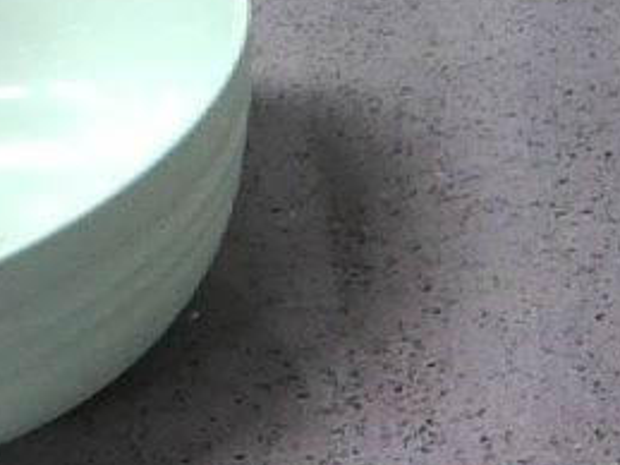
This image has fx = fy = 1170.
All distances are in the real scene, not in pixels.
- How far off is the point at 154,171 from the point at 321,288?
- 11.3cm.
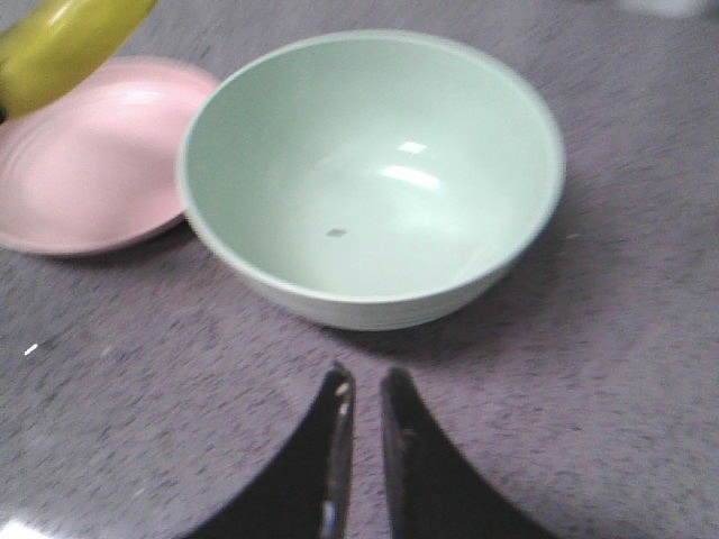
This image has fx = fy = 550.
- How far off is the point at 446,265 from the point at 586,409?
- 11.1cm.
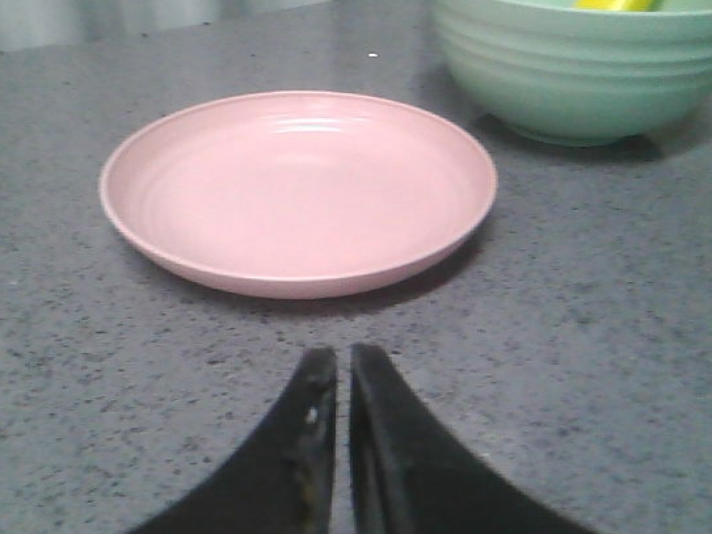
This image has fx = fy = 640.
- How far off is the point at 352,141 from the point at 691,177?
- 19.6cm.
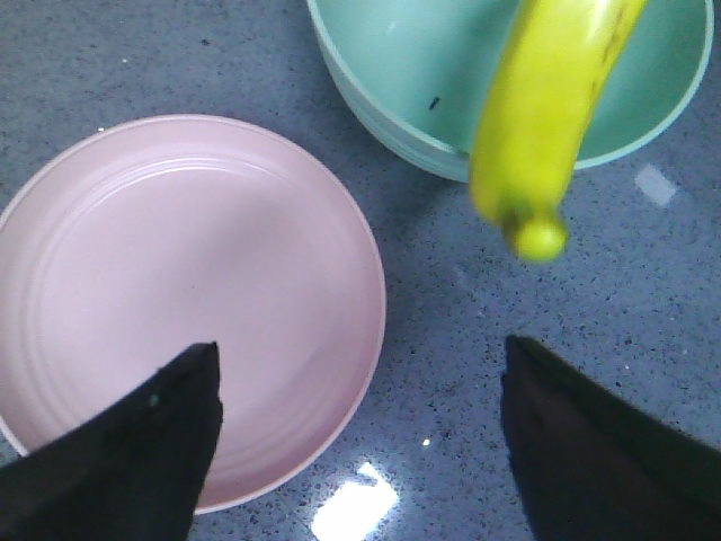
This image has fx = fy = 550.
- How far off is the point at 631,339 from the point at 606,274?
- 4.0cm.
